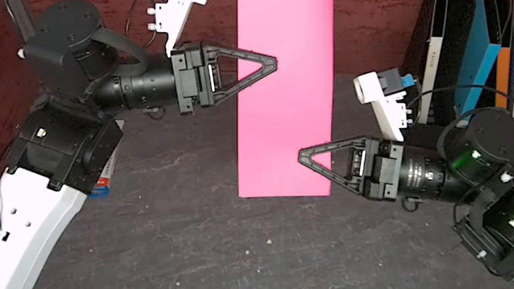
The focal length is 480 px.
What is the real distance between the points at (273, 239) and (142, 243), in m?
0.260
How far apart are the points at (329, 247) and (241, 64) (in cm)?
56.1
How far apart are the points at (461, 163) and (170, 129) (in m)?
0.746
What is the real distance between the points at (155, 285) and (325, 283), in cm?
31.8
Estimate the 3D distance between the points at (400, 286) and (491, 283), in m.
0.171
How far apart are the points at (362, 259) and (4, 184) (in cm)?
68.8
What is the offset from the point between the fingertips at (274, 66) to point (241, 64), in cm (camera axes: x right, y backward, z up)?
-3.4, 0.4, 0.2
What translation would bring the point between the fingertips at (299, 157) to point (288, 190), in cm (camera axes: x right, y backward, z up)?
-1.3, 0.3, -3.7
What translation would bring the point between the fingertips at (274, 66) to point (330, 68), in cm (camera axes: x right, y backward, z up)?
6.2, -1.6, 0.0
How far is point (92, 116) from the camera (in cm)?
46.2
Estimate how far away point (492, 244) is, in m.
0.486
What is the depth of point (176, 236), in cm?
95.1
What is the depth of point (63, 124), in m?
0.448
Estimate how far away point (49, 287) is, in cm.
88.1
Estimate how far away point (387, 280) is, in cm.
89.5
